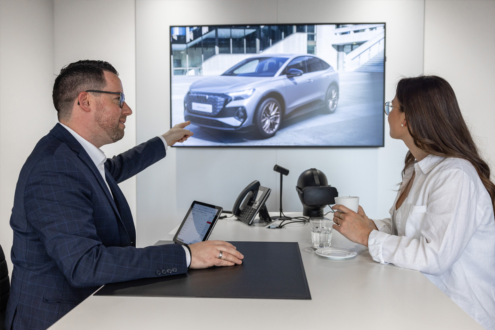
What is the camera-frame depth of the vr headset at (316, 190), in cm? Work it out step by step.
Edges: (296, 189), (336, 189)
Physical size across the line of sight ≈ 24.6 cm
Apparent size = 336 − 296 = 40 px
Focal length ≈ 370 px
Distance = focal length × physical size / apparent size = 370 × 24.6 / 40 = 227.6 cm
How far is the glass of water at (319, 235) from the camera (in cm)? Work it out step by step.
Edges: (321, 219), (321, 247)
Physical size across the line of sight ≈ 12.3 cm
Apparent size = 247 − 219 = 28 px
Distance = focal length × physical size / apparent size = 370 × 12.3 / 28 = 162.5 cm
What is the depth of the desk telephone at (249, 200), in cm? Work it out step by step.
Edges: (252, 182), (252, 224)
Physical size across the line of sight ≈ 26.1 cm
Apparent size = 224 − 182 = 42 px
Distance = focal length × physical size / apparent size = 370 × 26.1 / 42 = 229.9 cm
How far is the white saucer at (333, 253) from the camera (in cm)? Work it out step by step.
Edges: (315, 250), (356, 255)
Physical size across the line of sight ≈ 16.6 cm
Apparent size = √((356 − 315)² + (255 − 250)²) = 41 px
Distance = focal length × physical size / apparent size = 370 × 16.6 / 41 = 149.8 cm
